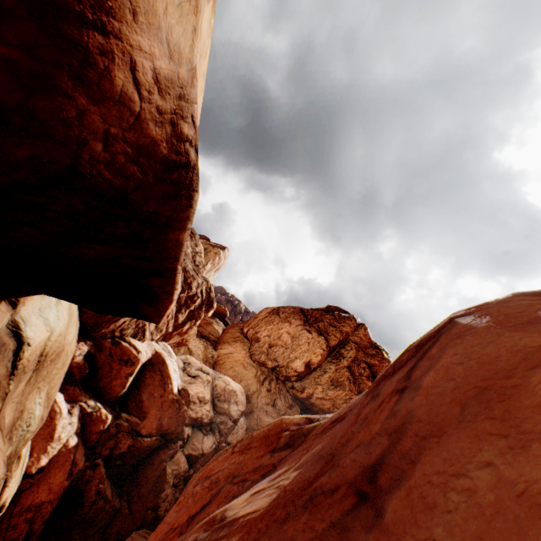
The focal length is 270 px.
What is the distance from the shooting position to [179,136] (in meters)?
1.41

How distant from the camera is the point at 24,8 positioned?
76cm

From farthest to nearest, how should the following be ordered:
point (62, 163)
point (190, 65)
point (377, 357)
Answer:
point (377, 357) → point (190, 65) → point (62, 163)

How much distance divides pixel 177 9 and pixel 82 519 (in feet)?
67.9

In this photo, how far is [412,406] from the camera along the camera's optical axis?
3049 mm

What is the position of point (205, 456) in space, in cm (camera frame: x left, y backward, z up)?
(662, -2767, -1898)

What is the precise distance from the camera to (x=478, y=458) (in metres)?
1.75

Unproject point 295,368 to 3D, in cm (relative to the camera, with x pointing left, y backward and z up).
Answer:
(-317, -3441, -1242)

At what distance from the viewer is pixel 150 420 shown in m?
16.4

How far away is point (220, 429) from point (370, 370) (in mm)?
19062

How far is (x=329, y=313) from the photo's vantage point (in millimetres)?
40469

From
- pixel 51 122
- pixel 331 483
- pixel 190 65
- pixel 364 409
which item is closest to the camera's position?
pixel 51 122

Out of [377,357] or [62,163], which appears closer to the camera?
[62,163]

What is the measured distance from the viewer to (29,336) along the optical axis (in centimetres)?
335

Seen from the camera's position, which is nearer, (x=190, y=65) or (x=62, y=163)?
(x=62, y=163)

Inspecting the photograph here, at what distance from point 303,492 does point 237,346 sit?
3883 centimetres

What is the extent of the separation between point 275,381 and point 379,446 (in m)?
38.9

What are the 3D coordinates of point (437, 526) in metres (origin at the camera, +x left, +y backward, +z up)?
(-0.99, -1.61, -1.52)

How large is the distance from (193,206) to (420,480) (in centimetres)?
264

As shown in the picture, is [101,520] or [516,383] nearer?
[516,383]

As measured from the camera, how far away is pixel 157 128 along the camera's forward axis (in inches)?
49.0

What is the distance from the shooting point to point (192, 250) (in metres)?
26.5

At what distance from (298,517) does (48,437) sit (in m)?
14.9
